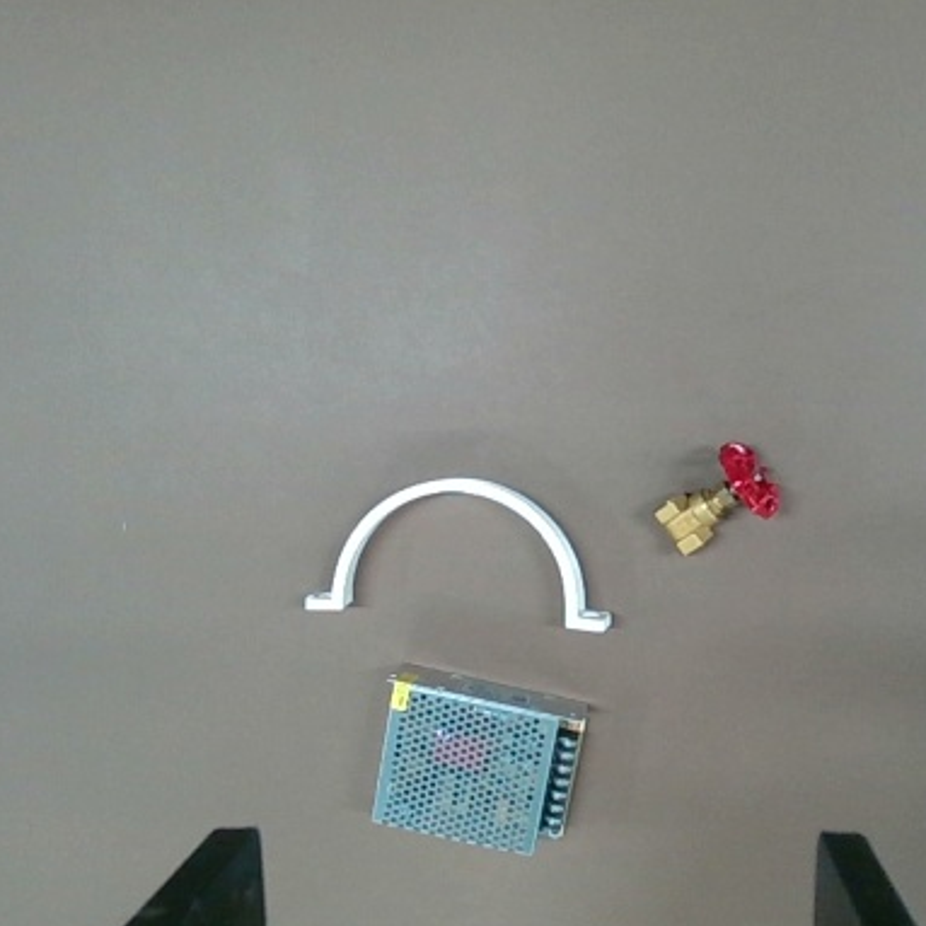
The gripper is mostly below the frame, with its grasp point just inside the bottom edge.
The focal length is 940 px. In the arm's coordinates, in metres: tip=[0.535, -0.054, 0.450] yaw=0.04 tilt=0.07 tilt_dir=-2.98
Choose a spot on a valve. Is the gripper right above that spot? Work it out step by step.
Valve: pixel (695, 513)
Going straight down, the gripper lands at: (630, 557)
Error right in the picture ≈ 0.042 m
Error up in the picture ≈ 0.030 m
Picture right, in the arm's axes = (cos(yaw), sin(yaw)) = (cos(0.04), sin(0.04)) = (0.999, 0.040)
Picture up, in the arm's axes = (-sin(yaw), cos(yaw)) = (-0.040, 0.999)
Move = error right * picture right + error up * picture up = 0.042 * (0.999, 0.040) + 0.030 * (-0.040, 0.999) = (0.041, 0.032) m
Target = tip + move = (0.535, -0.054) + (0.041, 0.032) = (0.576, -0.022) m
Length of the move = sqrt(0.041^2 + 0.032^2) = 0.052 m
Lined up (within 0.02 m)? 0.052 >= 0.02, so no
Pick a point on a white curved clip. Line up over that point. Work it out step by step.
White curved clip: pixel (581, 617)
Going straight down, the gripper lands at: (630, 557)
Error right in the picture ≈ -0.030 m
Error up in the picture ≈ -0.036 m
Picture right, in the arm's axes = (cos(yaw), sin(yaw)) = (cos(0.04), sin(0.04)) = (0.999, 0.040)
Picture up, in the arm's axes = (-sin(yaw), cos(yaw)) = (-0.040, 0.999)
Move = error right * picture right + error up * picture up = -0.030 * (0.999, 0.040) + (-0.036) * (-0.040, 0.999) = (-0.029, -0.037) m
Target = tip + move = (0.535, -0.054) + (-0.029, -0.037) = (0.506, -0.091) m
Length of the move = sqrt((-0.029)^2 + (-0.037)^2) = 0.047 m
Lined up before moving (within 0.02 m)? 0.047 >= 0.02, so no
